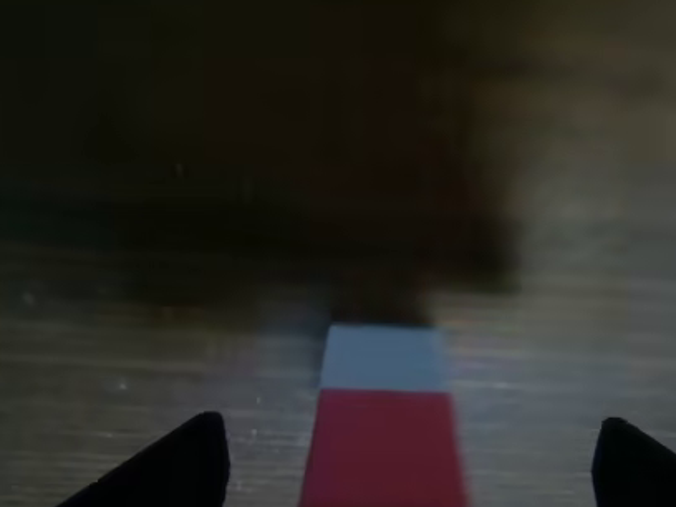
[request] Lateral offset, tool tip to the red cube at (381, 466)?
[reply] Left by 0.3 centimeters.
